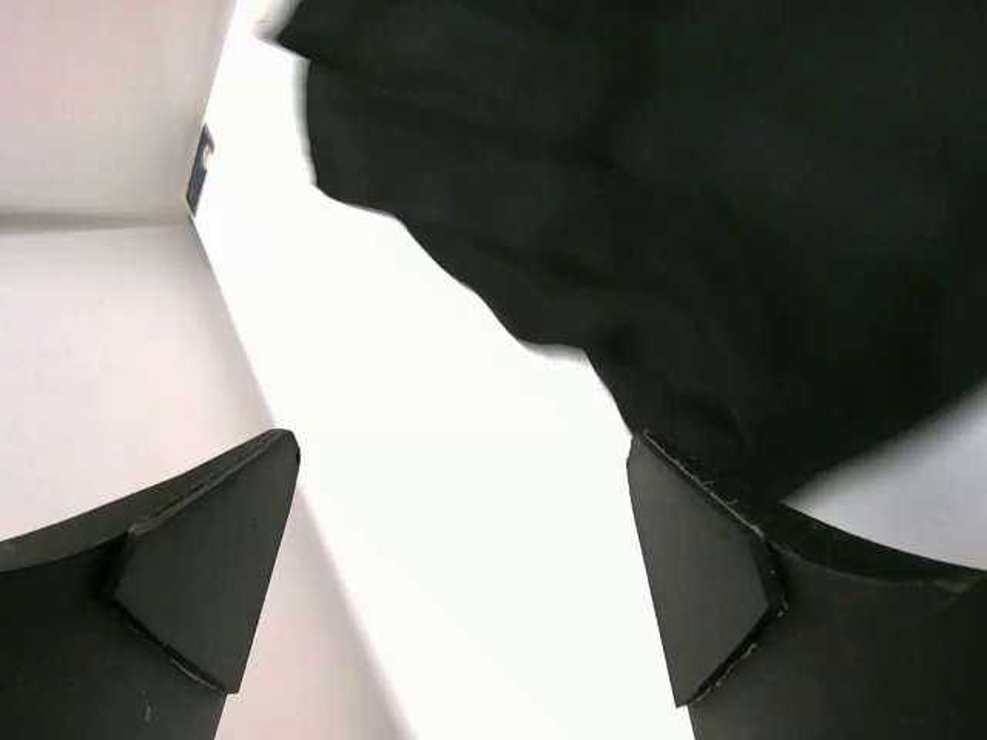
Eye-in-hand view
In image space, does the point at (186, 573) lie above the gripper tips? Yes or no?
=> No.
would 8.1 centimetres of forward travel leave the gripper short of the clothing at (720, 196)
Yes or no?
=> yes
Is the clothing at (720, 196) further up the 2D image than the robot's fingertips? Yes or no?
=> Yes.
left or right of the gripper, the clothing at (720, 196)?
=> From what I can see, right.
